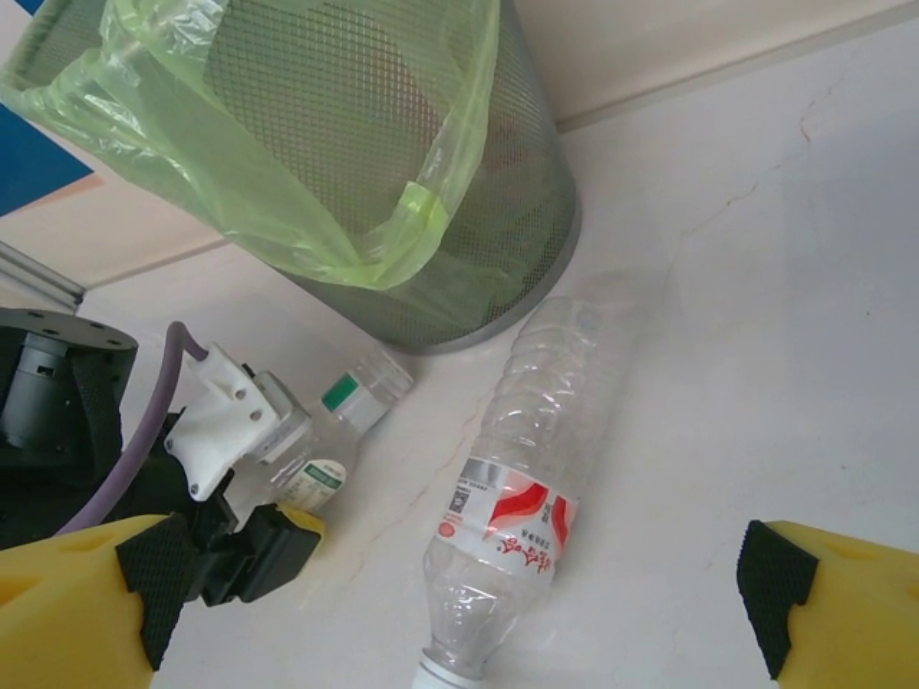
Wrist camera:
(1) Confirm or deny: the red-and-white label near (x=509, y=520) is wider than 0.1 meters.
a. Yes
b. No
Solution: b.
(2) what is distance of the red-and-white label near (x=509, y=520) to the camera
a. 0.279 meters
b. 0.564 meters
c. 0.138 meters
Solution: a.
